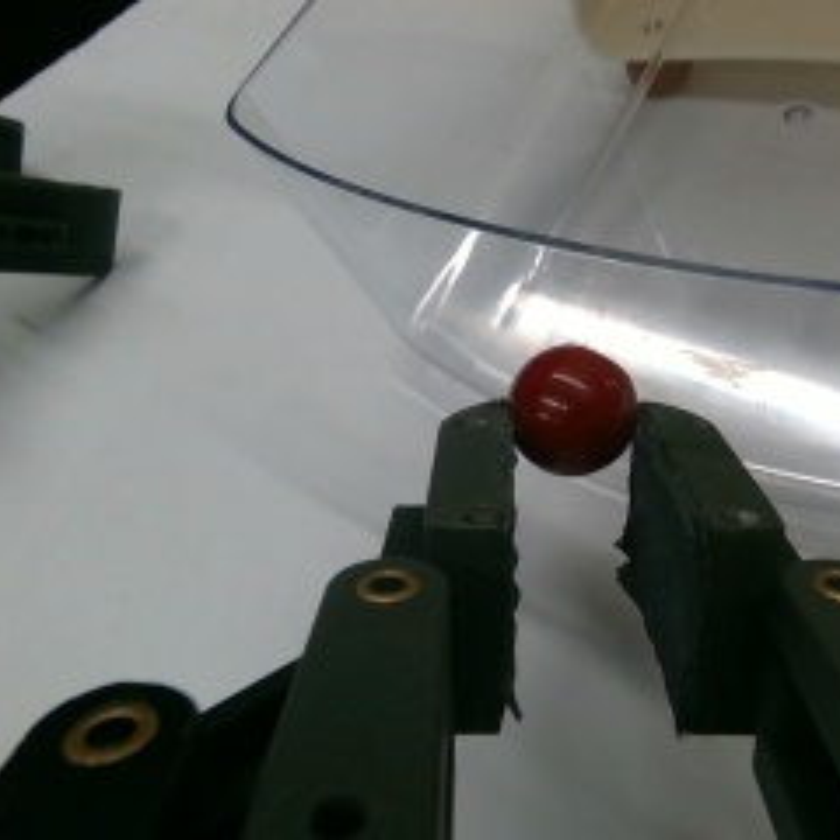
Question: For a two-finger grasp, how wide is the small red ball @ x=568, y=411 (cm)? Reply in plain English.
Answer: The real width of the small red ball @ x=568, y=411 is roughly 1.5cm.

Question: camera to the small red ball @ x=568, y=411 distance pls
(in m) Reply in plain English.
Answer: The range from the camera to the small red ball @ x=568, y=411 is 0.089m.

